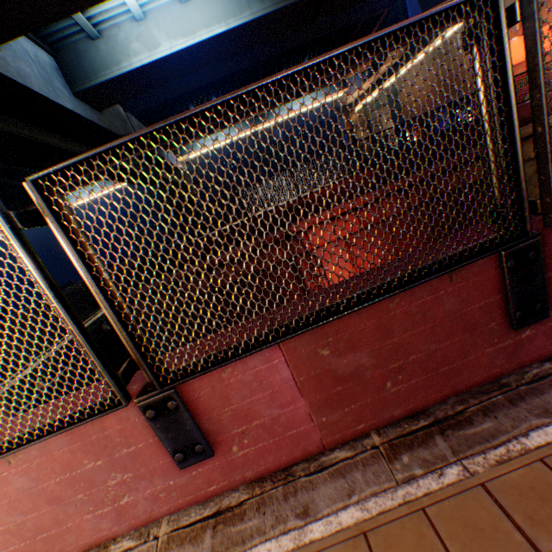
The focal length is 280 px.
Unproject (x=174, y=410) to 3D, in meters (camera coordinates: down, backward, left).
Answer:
(0.82, -1.68, 0.62)

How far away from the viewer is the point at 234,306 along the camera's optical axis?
12789 mm

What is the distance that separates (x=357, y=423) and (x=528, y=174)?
1639 centimetres

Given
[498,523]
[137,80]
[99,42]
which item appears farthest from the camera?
[137,80]

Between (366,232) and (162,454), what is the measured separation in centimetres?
192

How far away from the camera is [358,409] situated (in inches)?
76.0

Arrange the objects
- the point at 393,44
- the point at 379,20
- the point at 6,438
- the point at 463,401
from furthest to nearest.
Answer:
the point at 379,20 → the point at 463,401 → the point at 6,438 → the point at 393,44

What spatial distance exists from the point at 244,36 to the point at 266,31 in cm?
101

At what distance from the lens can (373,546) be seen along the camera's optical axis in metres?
1.44

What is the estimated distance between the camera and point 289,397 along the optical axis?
1.84 meters

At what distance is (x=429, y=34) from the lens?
4.02ft

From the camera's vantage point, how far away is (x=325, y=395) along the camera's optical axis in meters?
1.87

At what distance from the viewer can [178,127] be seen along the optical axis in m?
1.22

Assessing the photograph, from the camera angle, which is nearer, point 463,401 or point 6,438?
point 6,438

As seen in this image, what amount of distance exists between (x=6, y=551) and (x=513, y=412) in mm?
3547

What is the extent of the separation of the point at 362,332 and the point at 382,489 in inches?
36.6

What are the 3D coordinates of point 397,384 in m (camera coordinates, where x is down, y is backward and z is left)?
(0.75, -1.91, -0.84)

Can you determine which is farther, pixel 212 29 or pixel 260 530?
pixel 212 29

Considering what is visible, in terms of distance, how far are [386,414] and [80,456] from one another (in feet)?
6.80

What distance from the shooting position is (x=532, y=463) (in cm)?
151

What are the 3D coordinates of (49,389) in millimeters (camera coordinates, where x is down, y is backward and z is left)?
(5291, -12875, 10562)

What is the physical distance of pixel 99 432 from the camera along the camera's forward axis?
1757 mm

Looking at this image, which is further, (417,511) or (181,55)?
(181,55)
